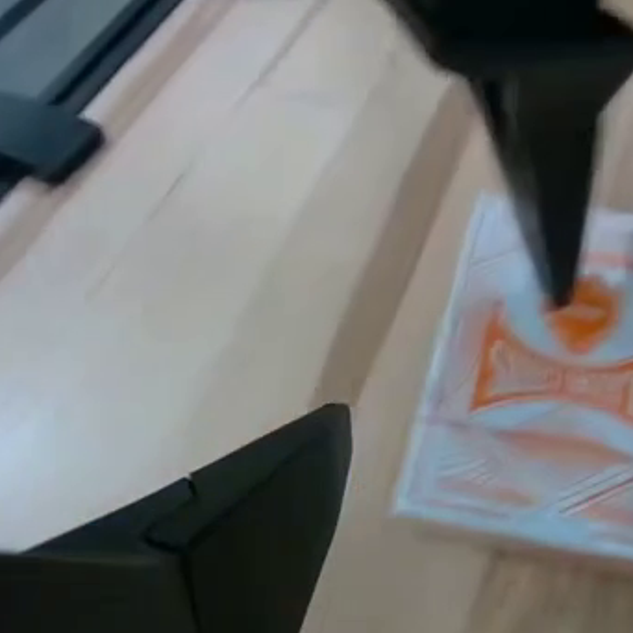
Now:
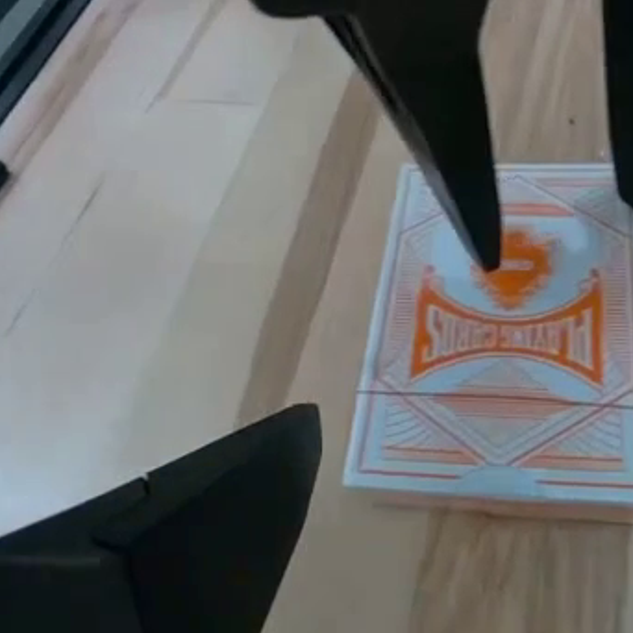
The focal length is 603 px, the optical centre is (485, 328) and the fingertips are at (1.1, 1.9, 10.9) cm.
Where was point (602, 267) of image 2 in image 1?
out of view
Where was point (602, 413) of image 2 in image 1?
out of view
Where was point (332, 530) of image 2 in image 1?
[386, 555]
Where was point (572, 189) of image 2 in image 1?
out of view
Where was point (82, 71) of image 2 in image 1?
[184, 49]
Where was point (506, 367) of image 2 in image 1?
[567, 413]
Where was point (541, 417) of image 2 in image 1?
[598, 468]
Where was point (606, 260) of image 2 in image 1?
out of view
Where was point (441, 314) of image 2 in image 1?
[507, 350]
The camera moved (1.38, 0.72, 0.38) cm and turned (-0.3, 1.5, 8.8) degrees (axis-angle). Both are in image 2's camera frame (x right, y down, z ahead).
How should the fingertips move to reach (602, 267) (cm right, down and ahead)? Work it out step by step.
In image 1: out of view, so can't triangulate
Depth: about 14.8 cm
Right of the camera = (x - centre x) * depth / focal length = (602 - 485) * 14.8 / 603 = 2.9 cm
Down from the camera = (y - centre y) * depth / focal length = (267 - 328) * 14.8 / 603 = -1.5 cm
From the fingertips = (right, down, depth) - fingertips = (2.9, -1.5, 14.8) - (1.1, 1.9, 10.9) = (1.8, -3.4, 3.9) cm
Between the fingers? no
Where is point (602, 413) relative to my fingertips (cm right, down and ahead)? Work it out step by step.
In image 1: out of view, so can't triangulate
Depth: about 13.1 cm
Right of the camera = (x - centre x) * depth / focal length = (602 - 485) * 13.1 / 603 = 2.5 cm
Down from the camera = (y - centre y) * depth / focal length = (413 - 328) * 13.1 / 603 = 1.8 cm
From the fingertips = (right, down, depth) - fingertips = (2.5, 1.8, 13.1) - (1.1, 1.9, 10.9) = (1.4, -0.1, 2.2) cm
Between the fingers? no
